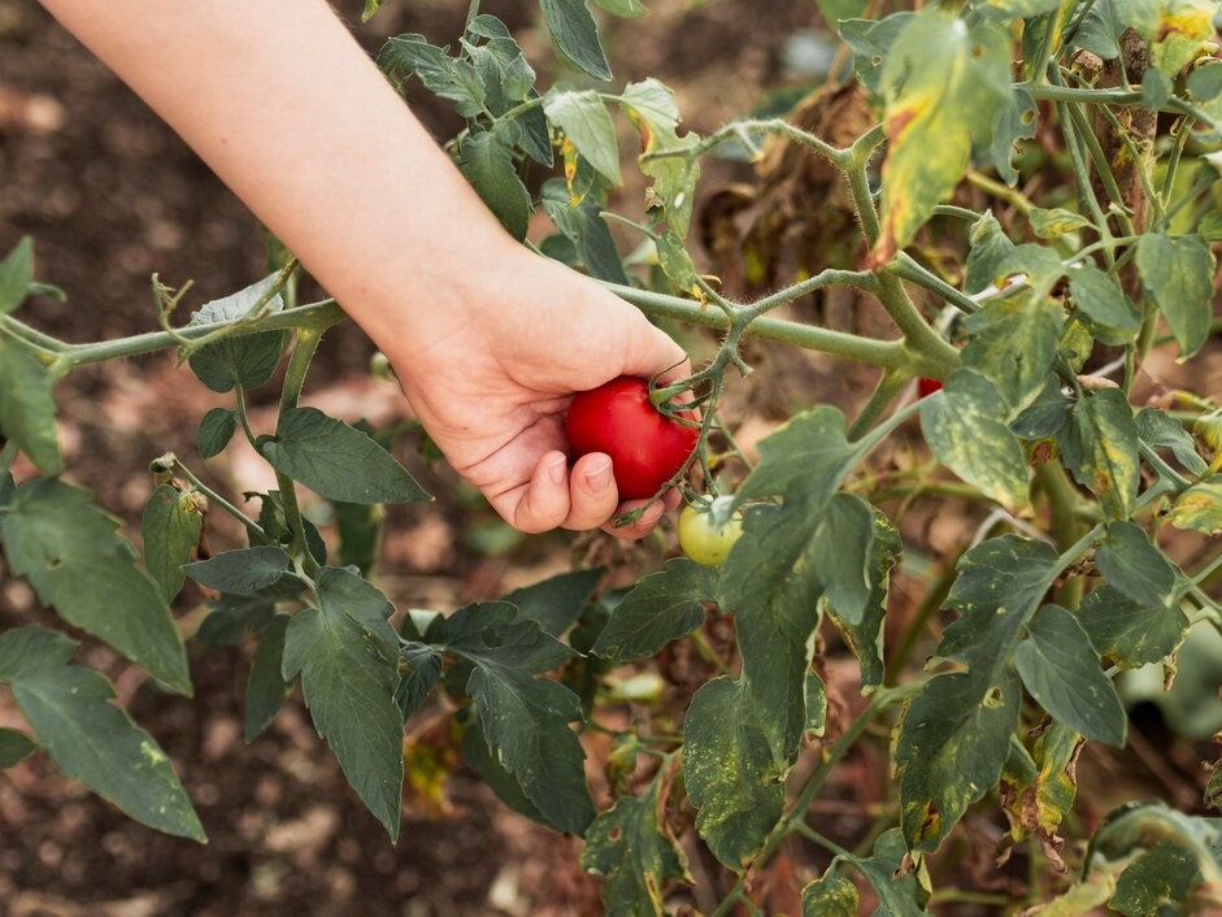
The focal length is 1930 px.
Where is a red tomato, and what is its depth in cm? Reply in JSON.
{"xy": [630, 435], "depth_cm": 69.2}
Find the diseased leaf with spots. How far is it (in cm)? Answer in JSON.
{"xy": [936, 114], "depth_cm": 52.5}
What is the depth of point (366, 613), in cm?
63.9
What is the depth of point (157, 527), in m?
0.664
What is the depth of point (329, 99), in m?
0.633
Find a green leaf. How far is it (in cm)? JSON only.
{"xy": [352, 685], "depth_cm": 62.8}
